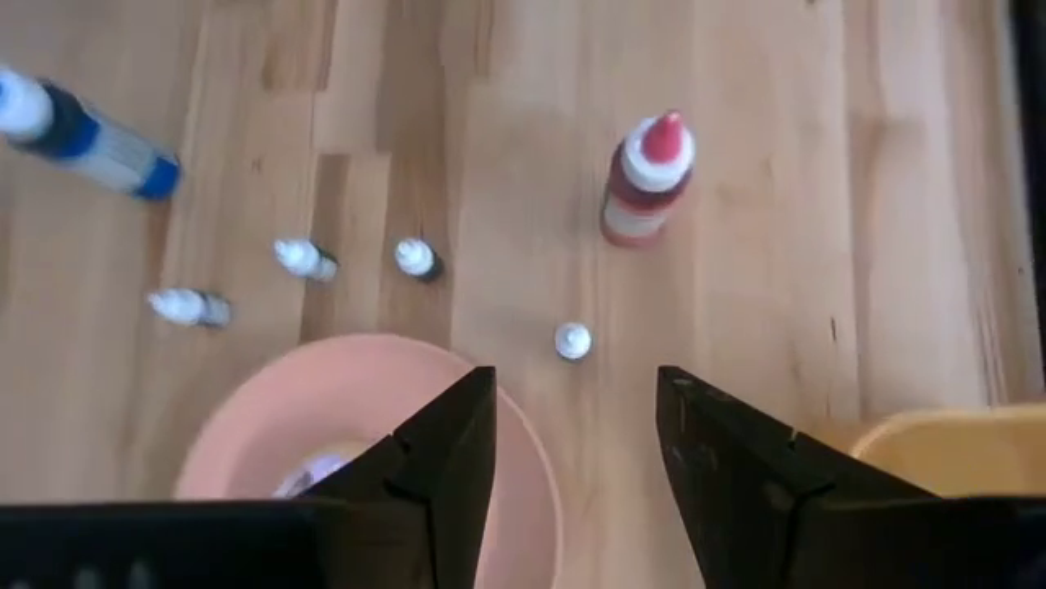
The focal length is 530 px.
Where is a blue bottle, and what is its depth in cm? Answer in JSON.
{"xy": [82, 133], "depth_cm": 25.3}
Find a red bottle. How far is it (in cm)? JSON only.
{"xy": [643, 177], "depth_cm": 21.2}
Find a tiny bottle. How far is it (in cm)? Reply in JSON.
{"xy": [571, 341], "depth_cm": 24.9}
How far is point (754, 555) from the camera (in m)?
0.07
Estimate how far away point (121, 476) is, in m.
0.29
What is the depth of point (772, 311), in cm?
29.0
